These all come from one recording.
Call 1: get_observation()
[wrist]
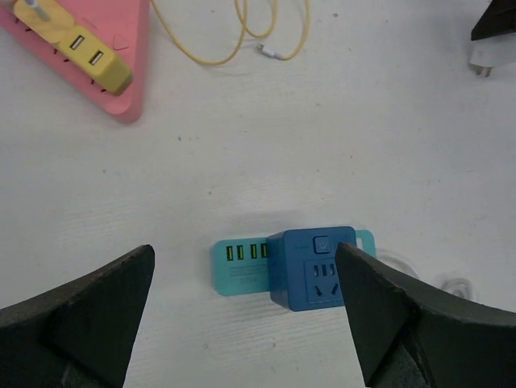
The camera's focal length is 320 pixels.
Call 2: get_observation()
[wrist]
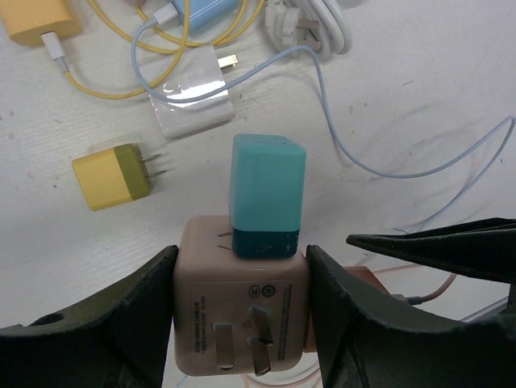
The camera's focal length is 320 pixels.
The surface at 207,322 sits 12.1 cm from the camera.
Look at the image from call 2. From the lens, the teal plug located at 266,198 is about 11.5 cm away.
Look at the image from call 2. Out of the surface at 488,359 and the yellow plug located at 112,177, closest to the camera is the surface at 488,359.
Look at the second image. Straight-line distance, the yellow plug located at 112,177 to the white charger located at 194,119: 7.3 cm.
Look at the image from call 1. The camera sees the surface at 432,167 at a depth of 37.4 cm.
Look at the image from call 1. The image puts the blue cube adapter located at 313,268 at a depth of 22.9 cm.
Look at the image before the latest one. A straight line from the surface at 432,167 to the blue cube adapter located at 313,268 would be 23.7 cm long.
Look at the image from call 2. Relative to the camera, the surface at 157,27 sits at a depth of 23.7 cm.
